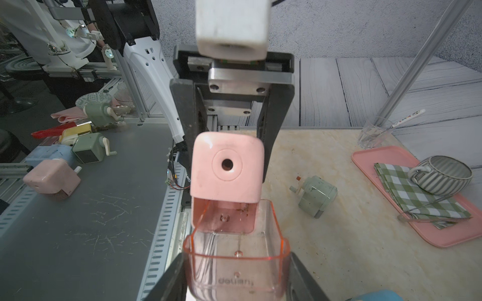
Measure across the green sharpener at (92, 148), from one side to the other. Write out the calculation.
Real span ≈ 8.6 cm
Edge pixels: (86, 133), (98, 161)
Span in the image = √((98 - 86)² + (161 - 133)²) = 30 px
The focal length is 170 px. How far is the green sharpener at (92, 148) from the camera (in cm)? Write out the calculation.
Distance = focal length · real span / span in the image = 170 · 8.6 / 30 = 48.7 cm
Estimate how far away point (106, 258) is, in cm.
34.9
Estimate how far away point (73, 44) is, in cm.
86.2
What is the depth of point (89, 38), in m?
0.832
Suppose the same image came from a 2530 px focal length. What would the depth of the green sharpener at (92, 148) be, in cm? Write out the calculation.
Distance = focal length · real span / span in the image = 2530 · 8.6 / 30 = 725.3 cm
